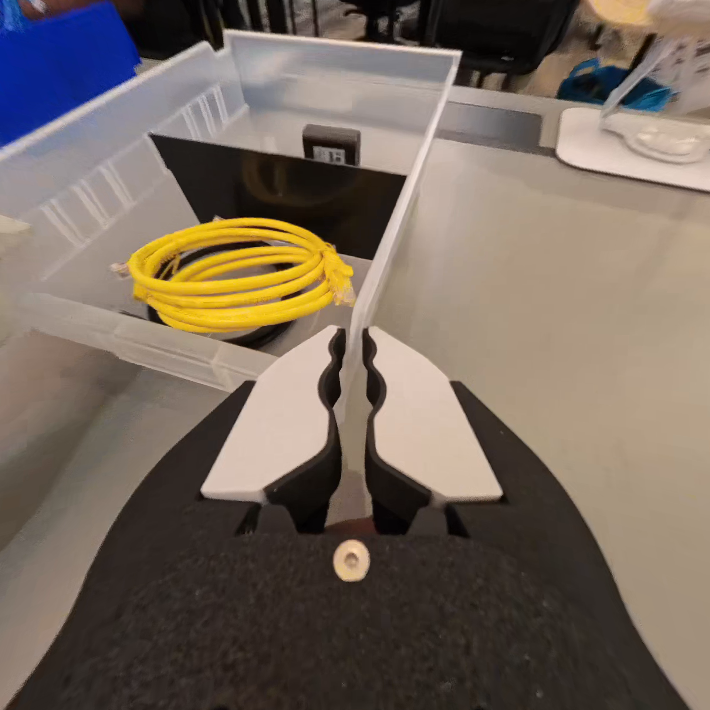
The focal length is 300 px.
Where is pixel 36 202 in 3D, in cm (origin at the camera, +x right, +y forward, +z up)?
(-18.4, 17.2, 8.8)

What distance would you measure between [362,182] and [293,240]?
0.06 metres

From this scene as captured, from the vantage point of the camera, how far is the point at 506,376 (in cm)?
20.0

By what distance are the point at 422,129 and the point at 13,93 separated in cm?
53.2

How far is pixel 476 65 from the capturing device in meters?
1.30

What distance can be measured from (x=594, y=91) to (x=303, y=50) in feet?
7.18

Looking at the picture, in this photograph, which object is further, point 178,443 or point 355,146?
point 355,146

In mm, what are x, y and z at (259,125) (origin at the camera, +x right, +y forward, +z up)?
(-100, 313, 241)

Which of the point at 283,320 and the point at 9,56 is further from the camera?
the point at 9,56

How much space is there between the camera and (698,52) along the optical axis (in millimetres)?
1387

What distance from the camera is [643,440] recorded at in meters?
0.18

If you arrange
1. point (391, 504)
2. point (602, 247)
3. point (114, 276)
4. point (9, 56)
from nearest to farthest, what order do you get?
point (391, 504) → point (114, 276) → point (602, 247) → point (9, 56)

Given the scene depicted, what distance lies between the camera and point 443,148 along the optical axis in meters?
0.36

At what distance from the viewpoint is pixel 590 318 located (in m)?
0.23

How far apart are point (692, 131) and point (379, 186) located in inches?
18.27

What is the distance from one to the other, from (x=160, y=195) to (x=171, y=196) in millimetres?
10

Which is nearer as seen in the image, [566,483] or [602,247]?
[566,483]

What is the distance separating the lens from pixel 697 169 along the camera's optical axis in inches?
12.90

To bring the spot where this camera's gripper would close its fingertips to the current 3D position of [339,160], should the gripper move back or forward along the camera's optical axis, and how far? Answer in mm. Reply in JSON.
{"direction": "forward", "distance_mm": 137}

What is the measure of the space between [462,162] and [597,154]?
15.7 cm

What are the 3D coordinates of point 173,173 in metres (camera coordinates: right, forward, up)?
(-0.145, 0.238, 0.145)

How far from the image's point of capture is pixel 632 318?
0.23 metres

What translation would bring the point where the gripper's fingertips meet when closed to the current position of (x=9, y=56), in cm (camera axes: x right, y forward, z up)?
(-43.2, 22.9, 36.3)

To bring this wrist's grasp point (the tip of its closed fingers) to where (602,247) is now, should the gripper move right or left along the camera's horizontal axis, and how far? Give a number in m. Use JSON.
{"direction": "right", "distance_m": 0.222}

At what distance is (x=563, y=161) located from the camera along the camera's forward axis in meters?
0.34

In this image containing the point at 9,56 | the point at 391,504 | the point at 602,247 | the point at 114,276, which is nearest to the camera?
the point at 391,504

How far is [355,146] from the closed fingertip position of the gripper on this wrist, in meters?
0.22
